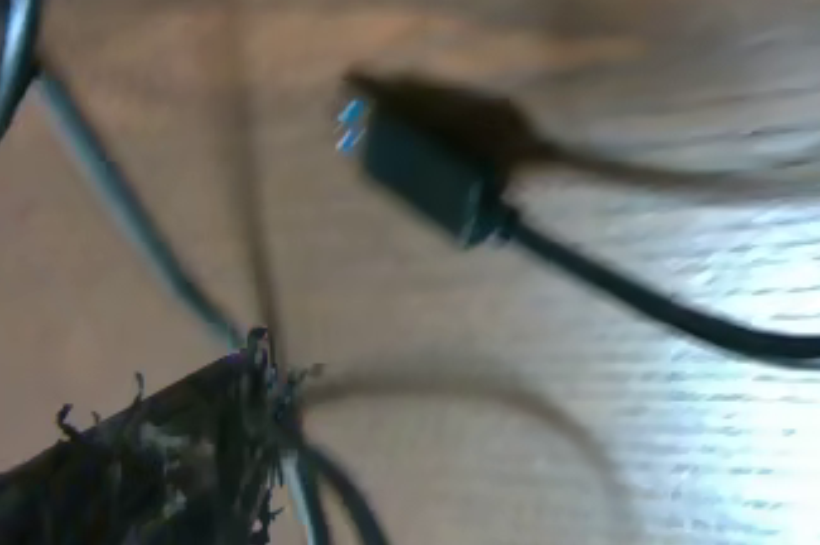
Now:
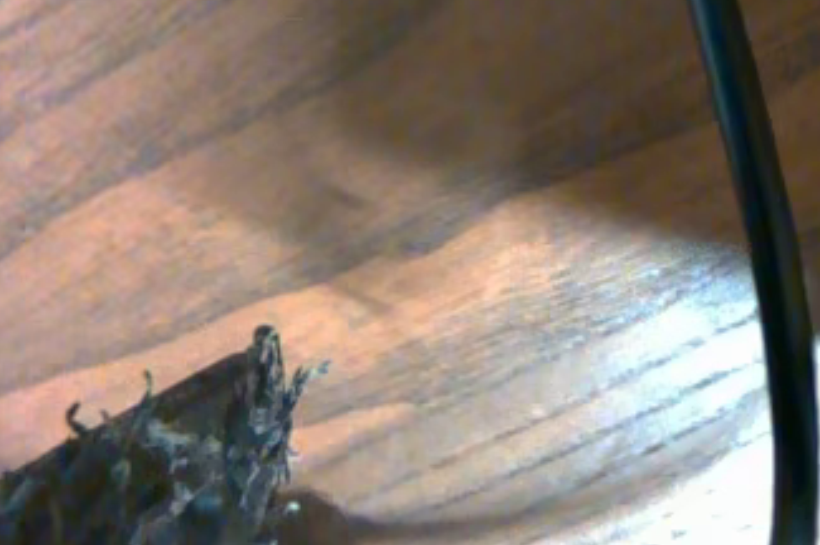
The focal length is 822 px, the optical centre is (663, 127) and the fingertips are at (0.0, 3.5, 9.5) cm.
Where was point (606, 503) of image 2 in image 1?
[795, 189]
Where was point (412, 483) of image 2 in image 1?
[619, 120]
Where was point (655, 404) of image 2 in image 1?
out of view
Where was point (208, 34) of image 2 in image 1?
out of view
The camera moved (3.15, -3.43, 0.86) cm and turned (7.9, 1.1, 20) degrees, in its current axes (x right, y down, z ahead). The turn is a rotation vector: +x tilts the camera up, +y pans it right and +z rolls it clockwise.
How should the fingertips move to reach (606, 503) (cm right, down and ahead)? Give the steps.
Same point in image 1: (795, 189)
Lens distortion: small
With the camera's turn undone = (795, 189) rotated by (-7.9, -1.1, -20) degrees = (814, 255)
Parallax in y = 255 - 503 = -248 px
Pixels from centre = 255 - 127 = 128 px
Depth = (focal length * move down - pixels from centre * move ahead) / parallax = (822 * (-3.43) - 128 * 0.86) / (-248) = (-2819.46 - 110.08) / (-248) = -2929.54 / (-248) = 11.8 cm
Right of the camera = (x - centre x) * depth / focal length = (606 - 663) * 11.8 / 822 = -0.8 cm
Down from the camera = (y - centre y) * depth / focal length = (503 - 127) * 11.8 / 822 = 5.4 cm
From the fingertips = (right, down, depth) - fingertips = (-0.8, 5.4, 11.8) - (0.0, 3.5, 9.5) = (-0.8, 1.9, 2.3) cm
Between the fingers? no
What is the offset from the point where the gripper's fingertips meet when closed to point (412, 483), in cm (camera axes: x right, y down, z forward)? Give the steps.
Same point in image 1: (619, 120)
Lens distortion: small
With the camera's turn undone = (619, 120) rotated by (-7.9, -1.1, -20) degrees = (623, 250)
Parallax in y = 250 - 483 = -233 px
Pixels from centre = 250 - 127 = 123 px
Depth = (focal length * move down - pixels from centre * move ahead) / parallax = (822 * (-3.43) - 123 * 0.86) / (-233) = (-2819.46 - 105.78) / (-233) = -2925.24 / (-233) = 12.6 cm
Right of the camera = (x - centre x) * depth / focal length = (412 - 663) * 12.6 / 822 = -3.8 cm
Down from the camera = (y - centre y) * depth / focal length = (483 - 127) * 12.6 / 822 = 5.5 cm
From the fingertips = (right, down, depth) - fingertips = (-3.8, 5.5, 12.6) - (0.0, 3.5, 9.5) = (-3.8, 2.0, 3.1) cm
Between the fingers? no
